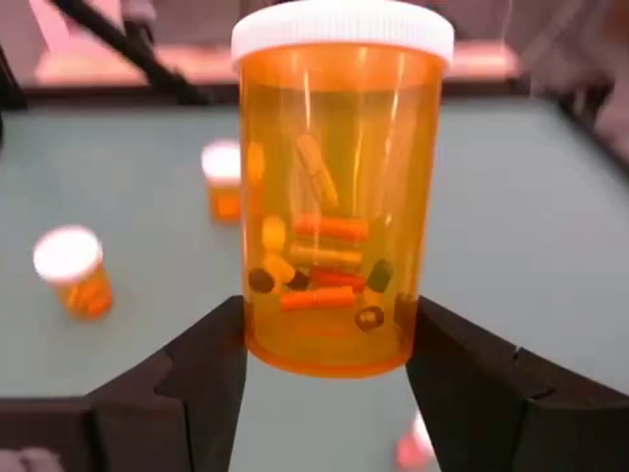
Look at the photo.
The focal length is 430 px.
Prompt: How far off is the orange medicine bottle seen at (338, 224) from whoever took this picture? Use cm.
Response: 8.4 cm

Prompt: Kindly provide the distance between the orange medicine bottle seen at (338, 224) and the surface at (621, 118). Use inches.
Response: 114.2 in

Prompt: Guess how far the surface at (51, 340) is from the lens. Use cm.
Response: 31.2 cm

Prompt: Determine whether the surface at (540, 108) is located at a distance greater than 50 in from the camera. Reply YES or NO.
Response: NO

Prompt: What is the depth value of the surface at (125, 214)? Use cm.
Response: 40.3 cm

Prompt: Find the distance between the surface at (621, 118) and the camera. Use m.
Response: 2.393 m

